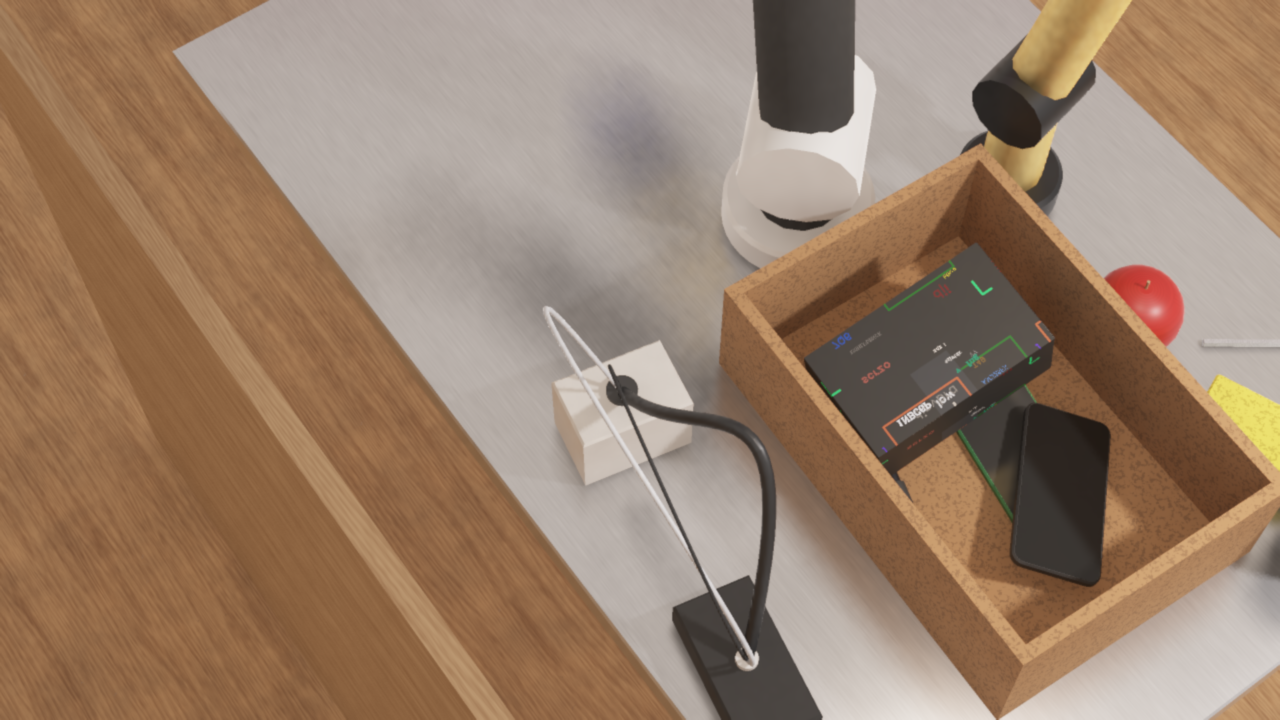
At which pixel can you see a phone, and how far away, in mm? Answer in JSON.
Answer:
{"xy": [1061, 495], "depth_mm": 1586}

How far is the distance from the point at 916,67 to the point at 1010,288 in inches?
13.55

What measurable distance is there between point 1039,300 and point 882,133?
9.24 inches

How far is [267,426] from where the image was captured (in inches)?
54.29

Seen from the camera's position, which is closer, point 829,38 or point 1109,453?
point 829,38

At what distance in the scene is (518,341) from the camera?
1.688 meters

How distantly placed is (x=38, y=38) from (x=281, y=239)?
1.570 feet

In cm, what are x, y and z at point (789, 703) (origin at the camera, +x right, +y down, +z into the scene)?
(11.3, 26.1, 149.5)

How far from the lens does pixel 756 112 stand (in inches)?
63.80

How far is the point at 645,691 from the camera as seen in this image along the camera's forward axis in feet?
7.175

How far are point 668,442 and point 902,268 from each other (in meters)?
0.273

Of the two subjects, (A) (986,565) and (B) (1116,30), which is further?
(B) (1116,30)

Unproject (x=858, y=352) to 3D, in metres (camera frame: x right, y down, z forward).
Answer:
(0.174, -0.006, 1.569)

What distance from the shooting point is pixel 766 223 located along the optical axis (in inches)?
67.16

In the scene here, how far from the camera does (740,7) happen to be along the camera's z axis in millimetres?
1869

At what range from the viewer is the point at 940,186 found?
1.634m

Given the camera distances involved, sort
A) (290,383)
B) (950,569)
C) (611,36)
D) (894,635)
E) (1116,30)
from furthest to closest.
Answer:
(1116,30) → (290,383) → (611,36) → (894,635) → (950,569)

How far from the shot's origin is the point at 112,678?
86.39 inches
